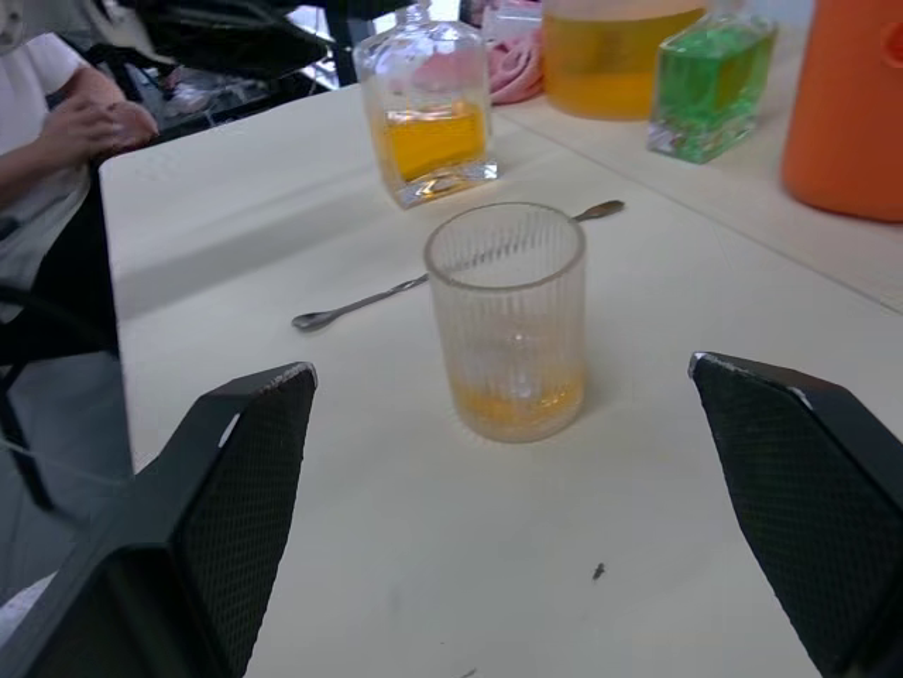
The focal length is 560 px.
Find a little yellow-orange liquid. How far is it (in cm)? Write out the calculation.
Location: (515, 407)
Endpoints: (459, 410), (578, 405)
Size in pixels = sqrt((578 - 459)^2 + (410 - 405)^2) = 119 px
True size: about 5.7 cm
Depth = focal length * true size / size in pixels = 560 * 5.7 / 119 = 26.8 cm
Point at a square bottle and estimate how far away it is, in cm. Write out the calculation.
Location: (426, 106)
Endpoints: (367, 114), (489, 88)
Size in pixels = sqrt((489 - 367)^2 + (114 - 88)^2) = 125 px
True size: about 9.5 cm
Depth = focal length * true size / size in pixels = 560 * 9.5 / 125 = 42.6 cm
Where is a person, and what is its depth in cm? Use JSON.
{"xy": [57, 127], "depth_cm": 85.6}
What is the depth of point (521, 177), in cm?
46.9
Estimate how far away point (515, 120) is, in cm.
56.1
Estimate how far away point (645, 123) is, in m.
0.518
